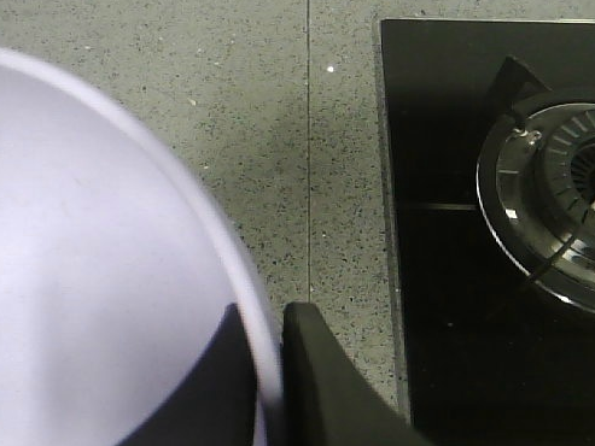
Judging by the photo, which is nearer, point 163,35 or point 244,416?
point 244,416

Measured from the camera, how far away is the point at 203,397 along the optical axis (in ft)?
0.27

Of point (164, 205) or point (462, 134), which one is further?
point (462, 134)

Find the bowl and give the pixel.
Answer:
(31, 289)

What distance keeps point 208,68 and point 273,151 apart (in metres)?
0.10

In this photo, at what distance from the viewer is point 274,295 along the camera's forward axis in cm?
40.0

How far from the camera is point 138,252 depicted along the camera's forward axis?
144 millimetres

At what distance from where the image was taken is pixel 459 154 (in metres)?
0.45

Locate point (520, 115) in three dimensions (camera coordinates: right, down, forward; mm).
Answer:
(164, -80, 444)

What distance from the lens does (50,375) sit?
6.02 inches

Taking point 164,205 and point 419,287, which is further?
point 419,287

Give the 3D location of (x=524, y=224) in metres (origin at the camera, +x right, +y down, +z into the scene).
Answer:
(0.153, 0.001, 0.413)

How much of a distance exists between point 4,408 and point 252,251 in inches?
10.43

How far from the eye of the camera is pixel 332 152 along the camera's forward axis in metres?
0.45

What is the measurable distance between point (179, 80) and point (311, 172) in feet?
0.45

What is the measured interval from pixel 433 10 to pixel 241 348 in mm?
485

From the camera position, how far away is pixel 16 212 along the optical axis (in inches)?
5.95

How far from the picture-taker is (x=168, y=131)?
454 mm
